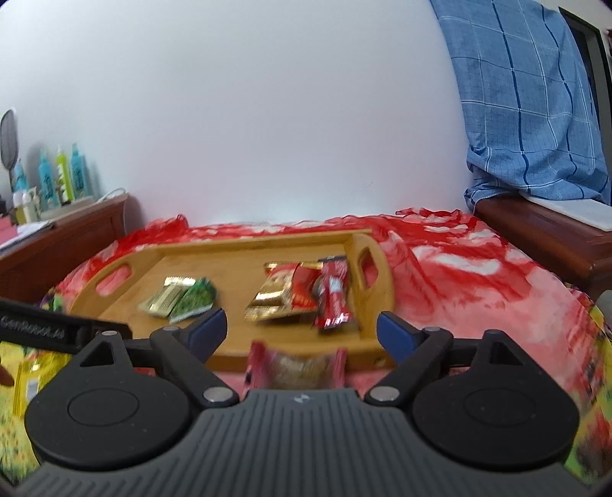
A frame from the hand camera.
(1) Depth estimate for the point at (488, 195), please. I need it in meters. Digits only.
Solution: 0.547
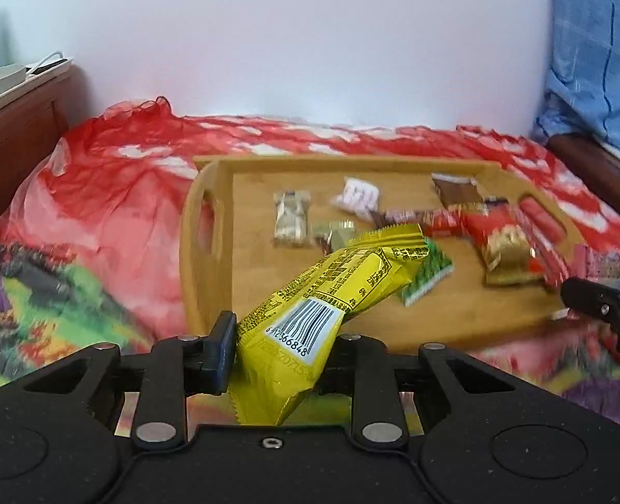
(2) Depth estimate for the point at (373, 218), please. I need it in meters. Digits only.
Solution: 0.328
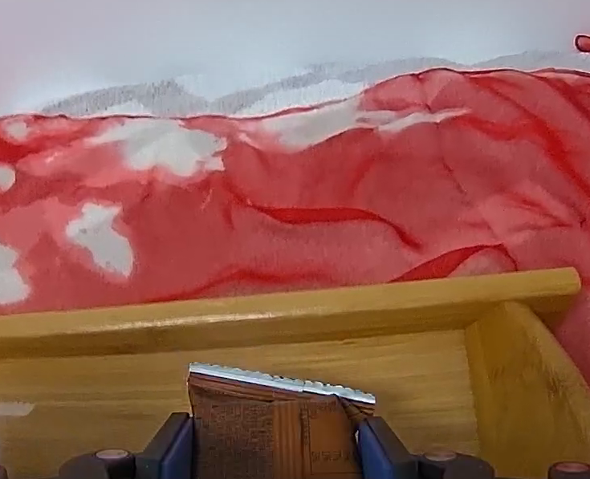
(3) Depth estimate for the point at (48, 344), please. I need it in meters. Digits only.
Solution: 0.224
